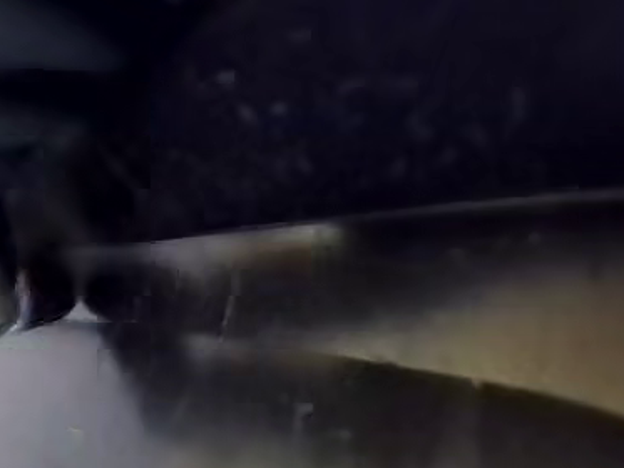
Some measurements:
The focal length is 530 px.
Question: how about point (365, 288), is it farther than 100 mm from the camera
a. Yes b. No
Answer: b

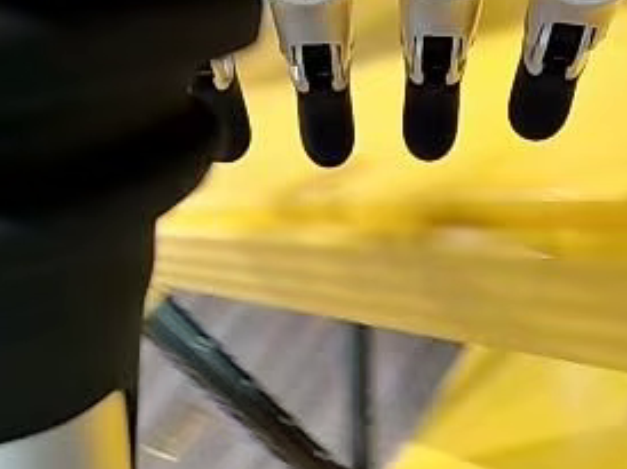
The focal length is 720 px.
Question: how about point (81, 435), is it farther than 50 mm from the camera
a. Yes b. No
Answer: a

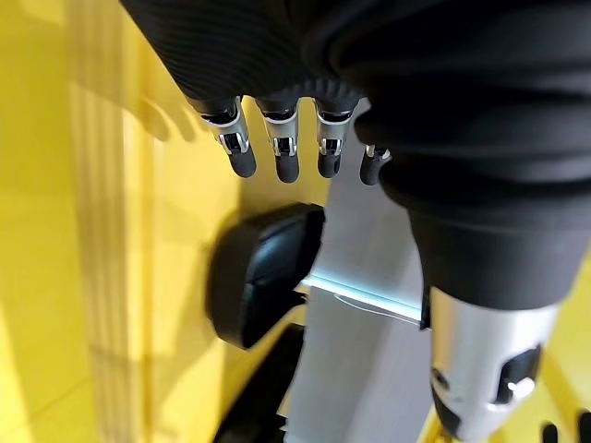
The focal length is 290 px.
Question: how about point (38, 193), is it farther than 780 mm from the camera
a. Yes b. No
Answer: b

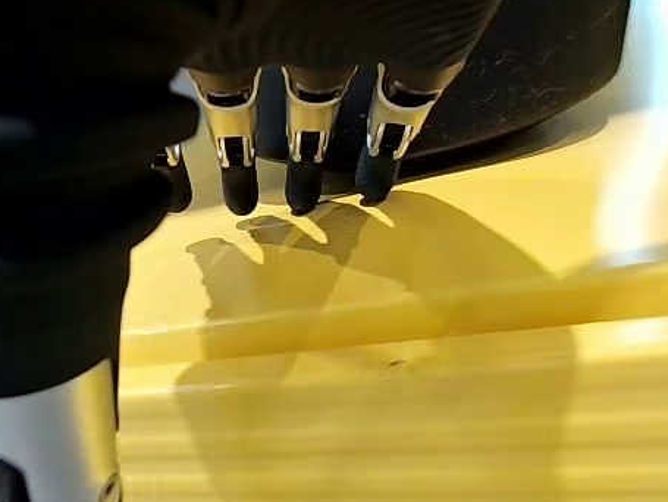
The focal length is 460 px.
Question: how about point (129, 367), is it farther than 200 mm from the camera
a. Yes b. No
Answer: b

